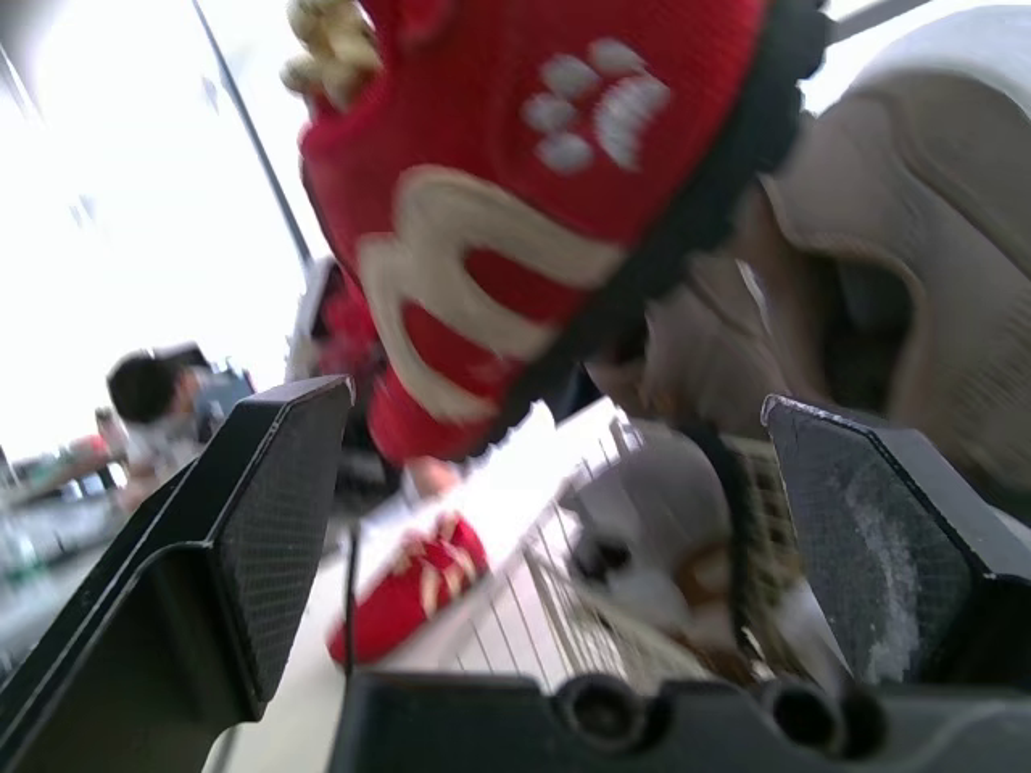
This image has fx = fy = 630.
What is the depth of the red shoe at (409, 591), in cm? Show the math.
Actual size ~ 5.3 cm
Opposite edges: (392, 569), (430, 617)
Apparent size = sqrt((430 - 392)**2 + (617 - 569)**2) = 61 px
Distance from the camera = focal length * actual size / apparent size = 630 * 5.3 / 61 = 54.7 cm
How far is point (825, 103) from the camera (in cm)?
18.3
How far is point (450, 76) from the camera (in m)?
0.112
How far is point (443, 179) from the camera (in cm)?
11.9
